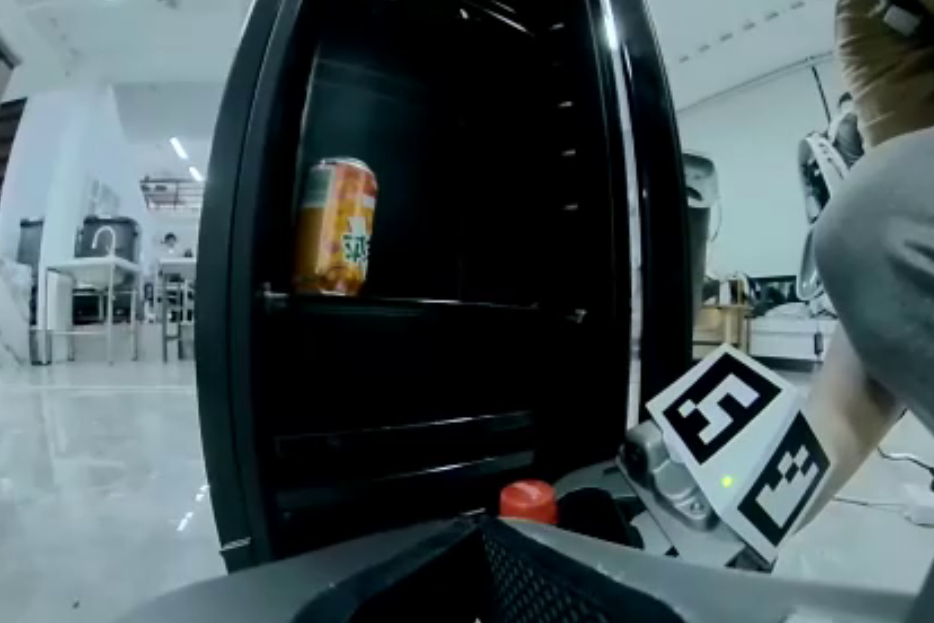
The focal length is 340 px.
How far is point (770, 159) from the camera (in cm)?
219.4
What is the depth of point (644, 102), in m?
0.316
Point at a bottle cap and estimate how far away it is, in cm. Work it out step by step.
Pixel: (529, 502)
Opposite edges: (499, 501), (556, 501)
Size in the image = 556 − 499 = 57 px
True size ≈ 3.0 cm
Depth = focal length × true size ÷ size in the image = 340 × 3.0 ÷ 57 = 17.9 cm
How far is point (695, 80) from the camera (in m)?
2.443
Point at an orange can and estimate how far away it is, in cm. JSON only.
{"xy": [335, 229], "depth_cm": 24.2}
